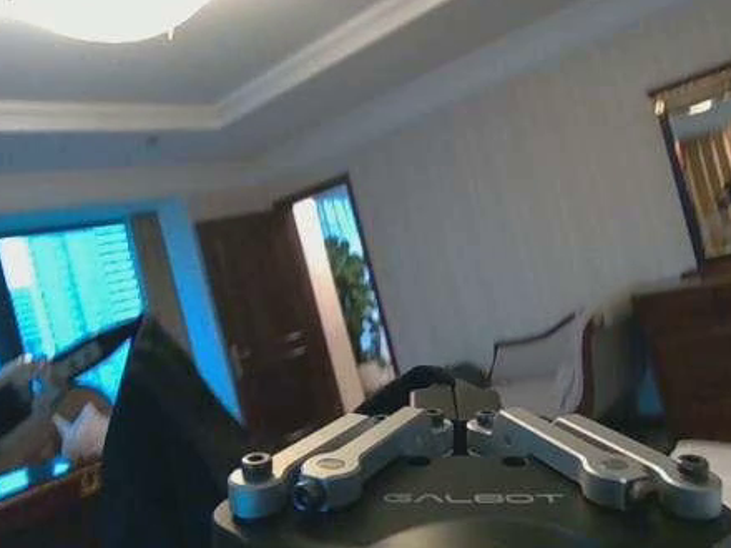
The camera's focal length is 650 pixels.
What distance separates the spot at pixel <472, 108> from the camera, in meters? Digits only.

4.07

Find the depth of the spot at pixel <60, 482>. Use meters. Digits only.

2.94

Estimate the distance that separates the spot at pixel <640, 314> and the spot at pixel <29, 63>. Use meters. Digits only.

3.04

